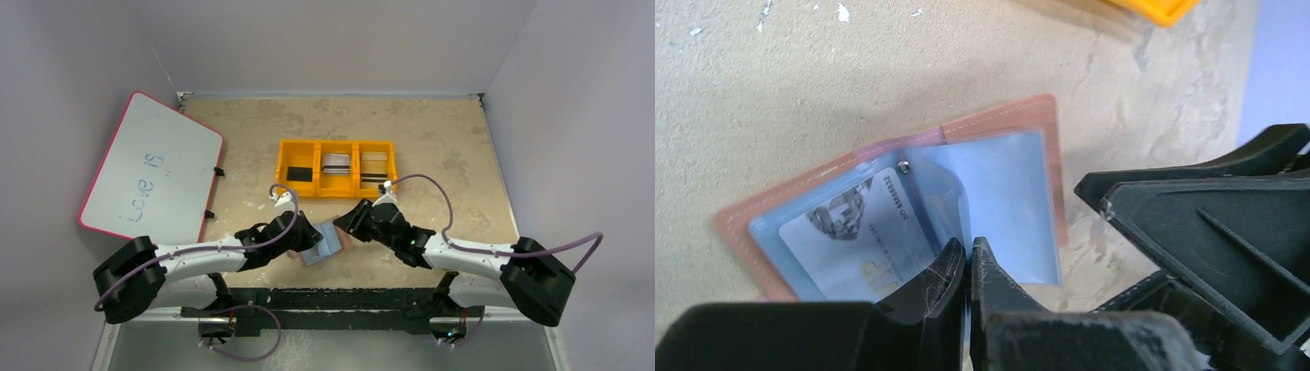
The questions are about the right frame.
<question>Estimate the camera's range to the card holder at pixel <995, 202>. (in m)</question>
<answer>0.198 m</answer>
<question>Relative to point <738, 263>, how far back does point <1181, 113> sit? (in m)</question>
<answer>0.254 m</answer>
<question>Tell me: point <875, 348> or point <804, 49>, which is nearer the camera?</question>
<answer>point <875, 348></answer>
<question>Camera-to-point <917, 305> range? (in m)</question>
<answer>0.074 m</answer>
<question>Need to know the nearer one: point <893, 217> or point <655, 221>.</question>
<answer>point <655, 221></answer>
